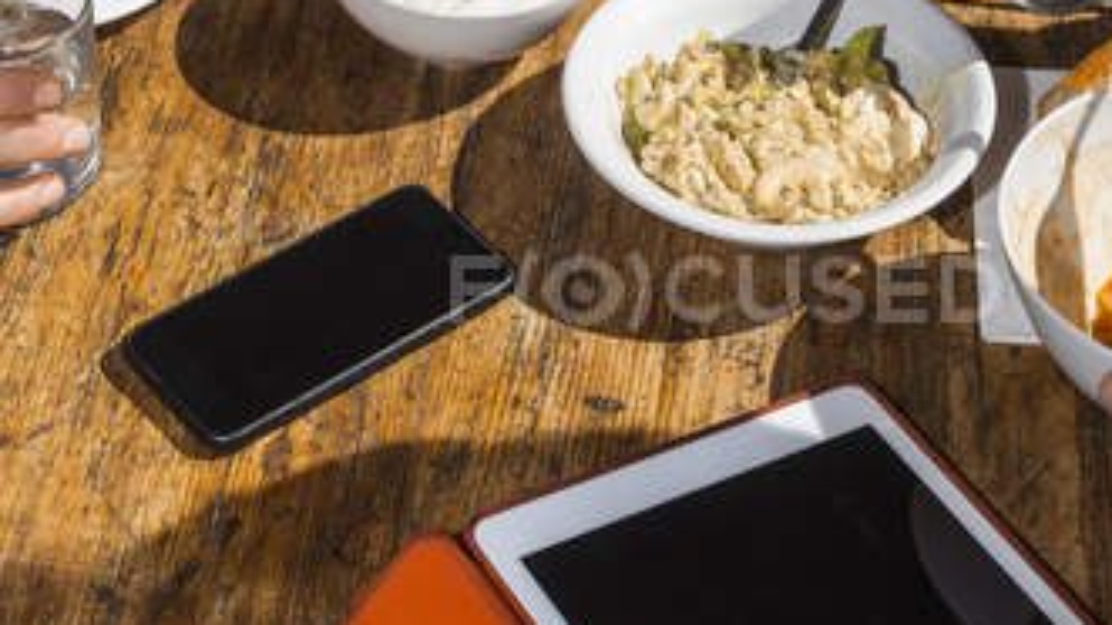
Question: how far away is the white ceramic bowl at [774, 21] from the camera in this shot
In cm, please.
Answer: 103

Question: Find the depth of the bowl of potato salad at [774, 122]. In cm, please.
Answer: 98

